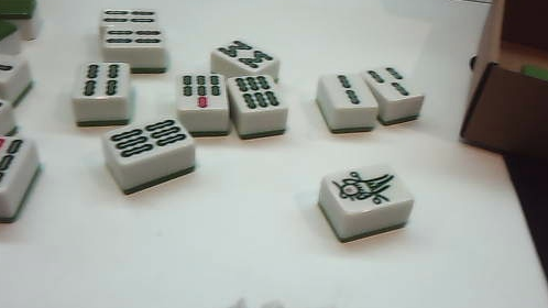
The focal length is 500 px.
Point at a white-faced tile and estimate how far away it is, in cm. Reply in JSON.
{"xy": [365, 201], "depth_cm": 26.5}
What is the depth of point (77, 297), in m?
0.23
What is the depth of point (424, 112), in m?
0.38
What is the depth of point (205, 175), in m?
0.30
